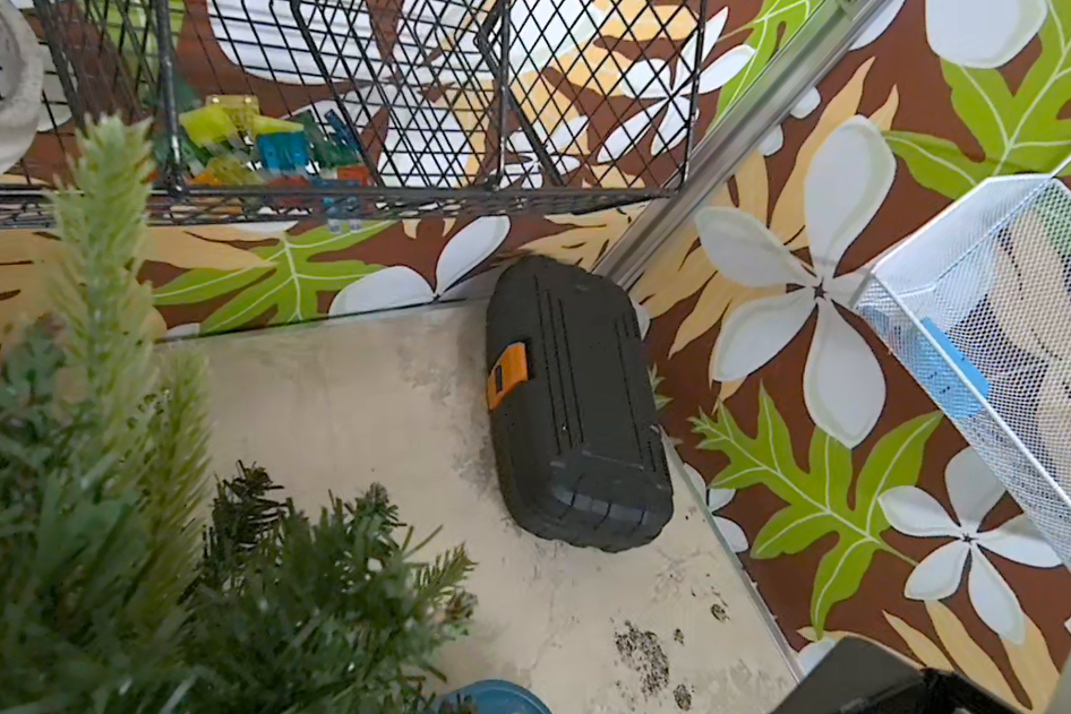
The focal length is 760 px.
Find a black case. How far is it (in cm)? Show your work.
Pixel: (579, 453)
Opposite edges: (537, 257), (600, 548)
Apparent size = sqrt((600 - 537)^2 + (548 - 257)^2) = 298 px
Real size: about 25.2 cm
Distance from the camera = focal length * real size / apparent size = 760 * 25.2 / 298 = 64.3 cm
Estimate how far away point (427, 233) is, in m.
0.617
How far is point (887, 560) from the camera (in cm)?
69.1
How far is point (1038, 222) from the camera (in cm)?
55.6
